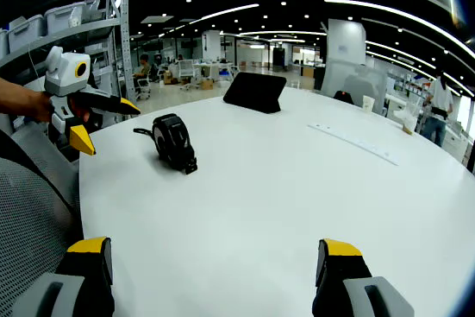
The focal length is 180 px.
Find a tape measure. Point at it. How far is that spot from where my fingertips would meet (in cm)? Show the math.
Where the fingertips would meet: at (220, 233), depth ~ 12.5 cm
Tape measure: at (173, 141), depth ~ 29.6 cm
Ahead = object depth - fingertip depth = 29.6 - 12.5 = 17.1 cm
Right of the fingertips ~ -7.3 cm
Down from the fingertips ~ -7.7 cm
Total distance = sqrt(ahead**2 + right**2 + down**2) = sqrt(17.1**2 + (-7.3)**2 + (-7.7)**2) = 20.1 cm
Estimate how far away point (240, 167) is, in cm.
31.7
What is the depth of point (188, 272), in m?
0.15
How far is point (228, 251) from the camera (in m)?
0.18
